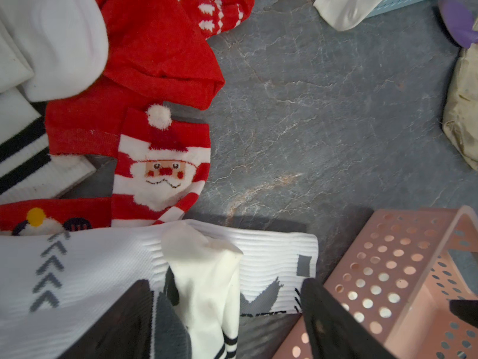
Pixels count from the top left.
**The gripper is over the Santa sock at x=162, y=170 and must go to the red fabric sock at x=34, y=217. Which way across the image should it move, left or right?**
left

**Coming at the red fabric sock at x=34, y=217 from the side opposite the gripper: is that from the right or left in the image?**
left

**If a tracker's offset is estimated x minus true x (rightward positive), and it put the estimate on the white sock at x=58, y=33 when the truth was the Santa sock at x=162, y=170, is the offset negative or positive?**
negative

